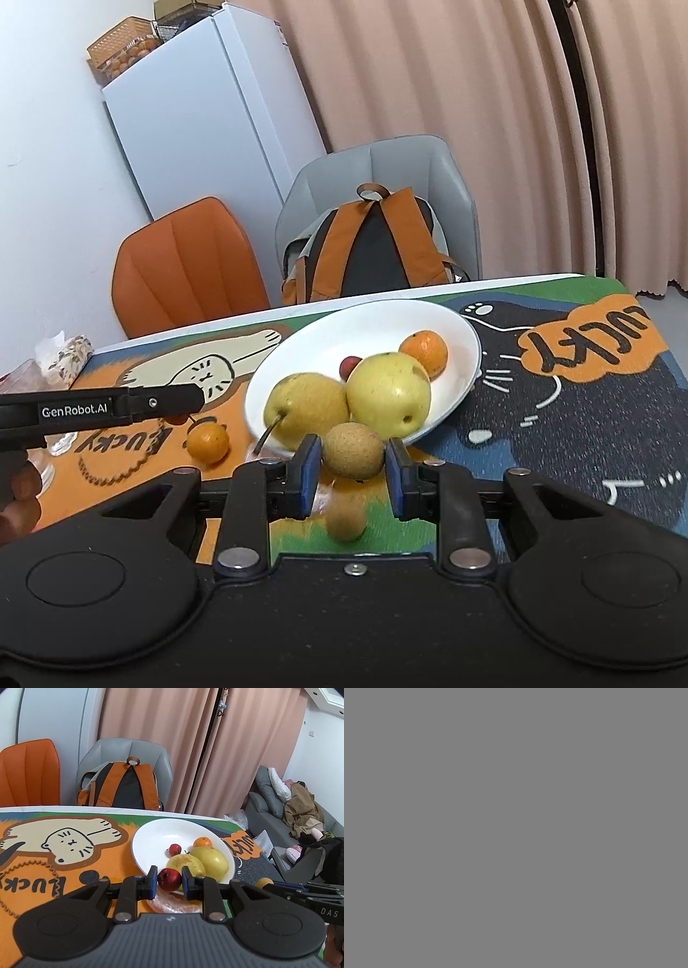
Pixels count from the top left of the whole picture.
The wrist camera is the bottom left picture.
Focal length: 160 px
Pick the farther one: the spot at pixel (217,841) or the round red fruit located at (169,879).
The spot at pixel (217,841).

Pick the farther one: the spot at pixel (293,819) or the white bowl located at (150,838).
The spot at pixel (293,819).

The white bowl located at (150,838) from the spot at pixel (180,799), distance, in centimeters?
~144.2 centimeters.

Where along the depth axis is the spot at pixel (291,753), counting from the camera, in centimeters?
~170.6 centimeters.

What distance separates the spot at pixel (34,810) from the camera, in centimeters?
~33.9 centimeters.

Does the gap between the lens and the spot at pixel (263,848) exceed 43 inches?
Yes.

